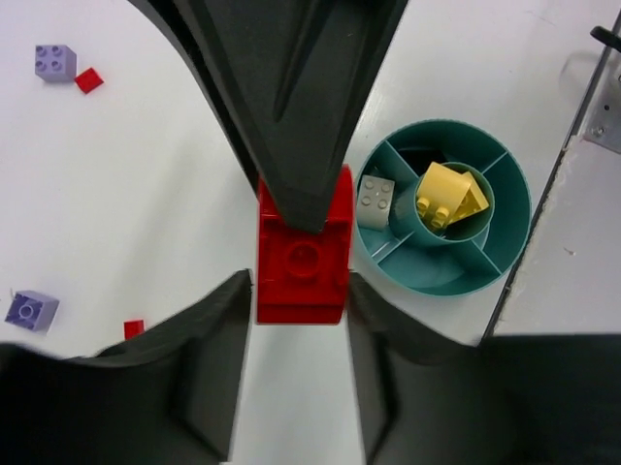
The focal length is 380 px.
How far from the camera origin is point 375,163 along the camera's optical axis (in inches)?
14.19

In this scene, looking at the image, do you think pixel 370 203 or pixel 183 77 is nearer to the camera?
pixel 370 203

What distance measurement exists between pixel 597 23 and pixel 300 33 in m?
0.49

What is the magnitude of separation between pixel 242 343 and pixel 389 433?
0.08m

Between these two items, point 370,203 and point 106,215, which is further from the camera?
point 106,215

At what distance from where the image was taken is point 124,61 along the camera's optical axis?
41.3 cm

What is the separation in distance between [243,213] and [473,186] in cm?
22.6

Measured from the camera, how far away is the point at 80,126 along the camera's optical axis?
407mm

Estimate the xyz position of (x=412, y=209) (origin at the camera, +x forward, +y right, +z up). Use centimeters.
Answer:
(29.0, 7.5, 1.8)

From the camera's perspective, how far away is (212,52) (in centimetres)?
10.0

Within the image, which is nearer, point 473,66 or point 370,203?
point 370,203

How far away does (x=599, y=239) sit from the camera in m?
0.40

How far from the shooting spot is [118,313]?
15.44 inches

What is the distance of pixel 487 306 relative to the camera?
1.302 feet

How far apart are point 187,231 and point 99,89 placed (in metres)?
0.18

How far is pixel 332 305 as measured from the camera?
136 millimetres

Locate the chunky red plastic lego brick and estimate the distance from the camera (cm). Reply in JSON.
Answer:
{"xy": [302, 255], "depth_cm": 13.1}

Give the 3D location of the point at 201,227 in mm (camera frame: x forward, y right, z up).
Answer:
(400, -119, 6)
